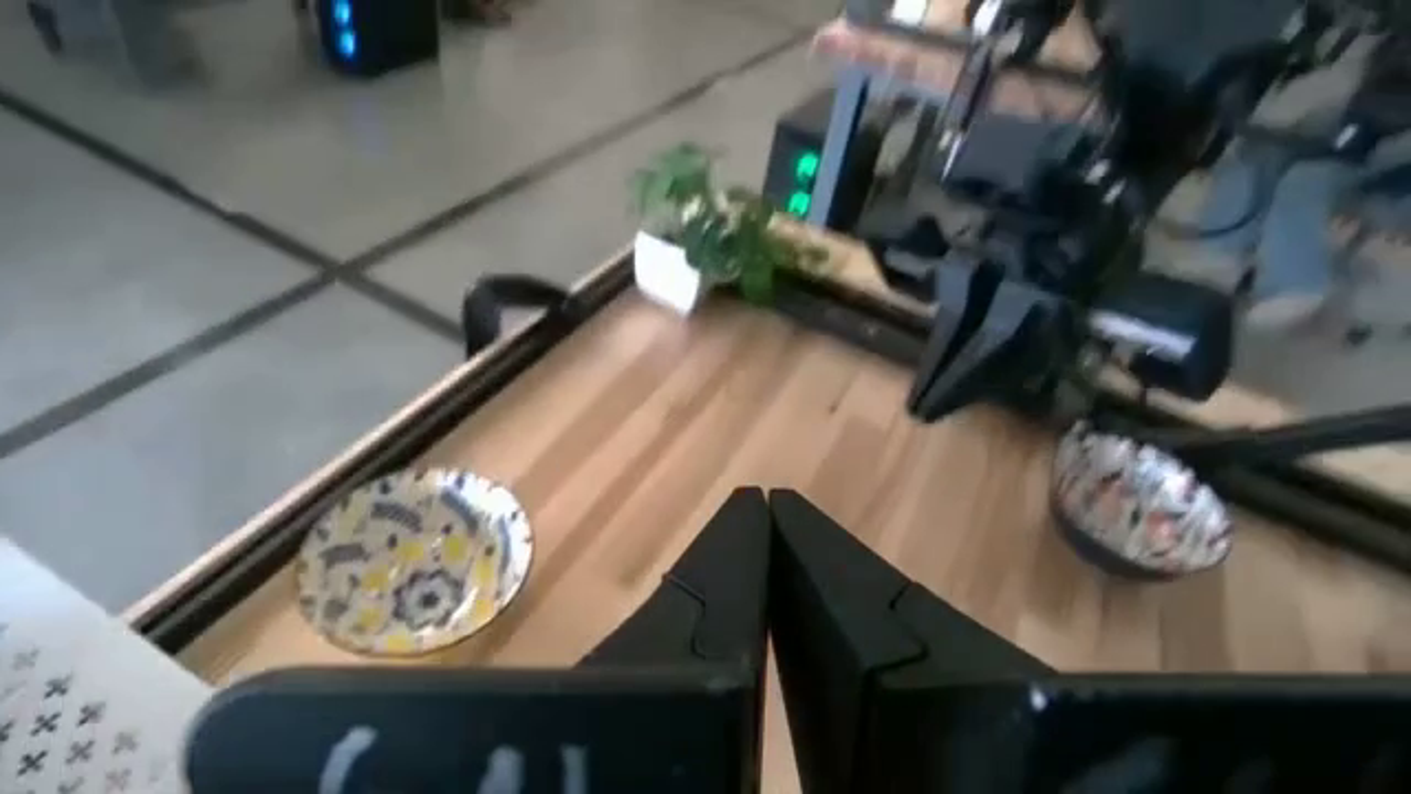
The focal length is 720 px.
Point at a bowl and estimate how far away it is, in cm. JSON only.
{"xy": [419, 550], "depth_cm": 42.9}
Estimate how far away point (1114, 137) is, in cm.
33.5
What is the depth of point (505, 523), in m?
0.414
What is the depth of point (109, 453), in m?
1.453
